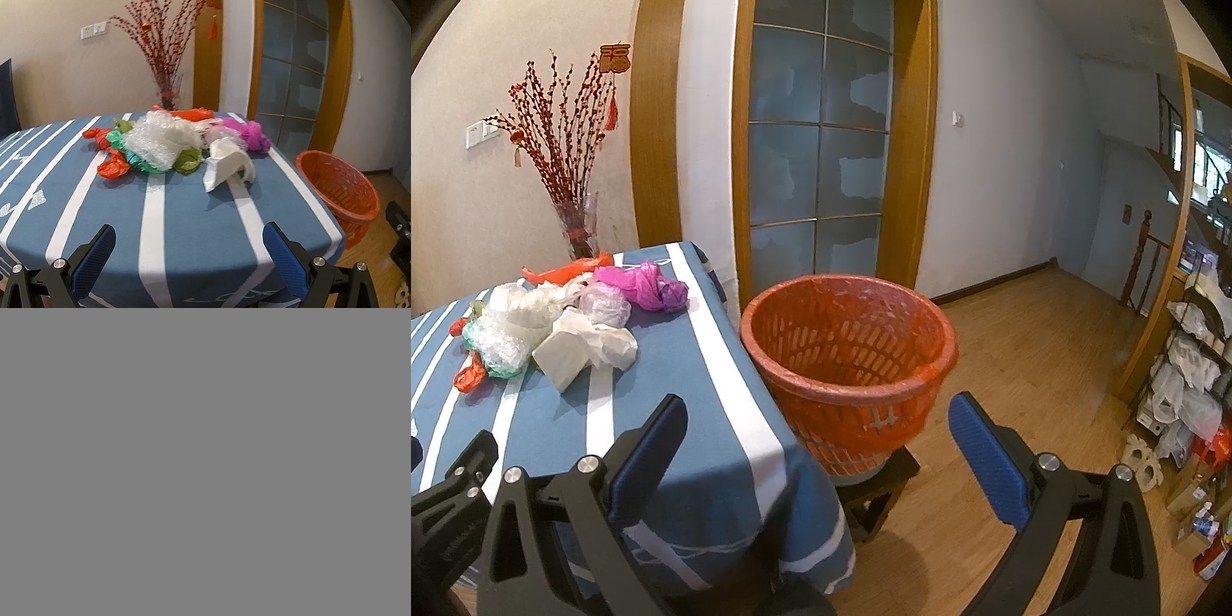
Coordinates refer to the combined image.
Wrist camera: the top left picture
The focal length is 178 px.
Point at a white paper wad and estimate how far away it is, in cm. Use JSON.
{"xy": [226, 167], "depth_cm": 24.1}
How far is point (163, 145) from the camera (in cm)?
28.6
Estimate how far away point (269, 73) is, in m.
1.187
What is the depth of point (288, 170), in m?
0.329
